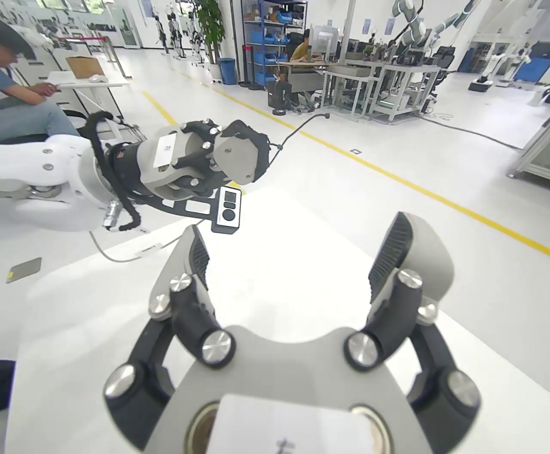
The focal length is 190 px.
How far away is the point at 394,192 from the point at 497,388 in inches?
71.66

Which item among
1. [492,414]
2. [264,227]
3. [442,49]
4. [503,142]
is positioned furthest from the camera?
[442,49]

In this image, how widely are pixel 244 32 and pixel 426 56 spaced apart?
3779 mm

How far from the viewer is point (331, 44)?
140.62 inches

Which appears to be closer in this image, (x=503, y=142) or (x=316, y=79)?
(x=503, y=142)

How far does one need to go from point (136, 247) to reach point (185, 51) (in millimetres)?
7968

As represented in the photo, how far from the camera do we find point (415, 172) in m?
2.222

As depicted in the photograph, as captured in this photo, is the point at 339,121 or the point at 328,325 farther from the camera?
the point at 339,121

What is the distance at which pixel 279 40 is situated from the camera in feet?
13.527

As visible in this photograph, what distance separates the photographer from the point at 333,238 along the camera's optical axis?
52.9 cm

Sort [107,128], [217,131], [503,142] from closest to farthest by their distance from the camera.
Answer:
[217,131]
[107,128]
[503,142]

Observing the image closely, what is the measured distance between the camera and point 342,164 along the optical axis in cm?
228.1

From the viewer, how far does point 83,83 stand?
5.725 feet

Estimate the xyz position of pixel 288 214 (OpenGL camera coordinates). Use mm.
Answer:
(-8, -7, -583)

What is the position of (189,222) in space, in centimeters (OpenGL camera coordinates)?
(-27.7, -2.8, -51.6)

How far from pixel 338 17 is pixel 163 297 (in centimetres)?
577.2

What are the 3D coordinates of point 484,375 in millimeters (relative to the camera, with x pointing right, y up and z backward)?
(319, -269, -313)

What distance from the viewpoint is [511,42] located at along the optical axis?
423.0 centimetres

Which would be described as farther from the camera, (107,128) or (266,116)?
(266,116)

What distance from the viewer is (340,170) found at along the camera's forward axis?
215.5 centimetres

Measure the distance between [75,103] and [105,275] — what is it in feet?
11.573

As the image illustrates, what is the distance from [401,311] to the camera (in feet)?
0.212

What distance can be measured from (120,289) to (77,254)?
1.294 m
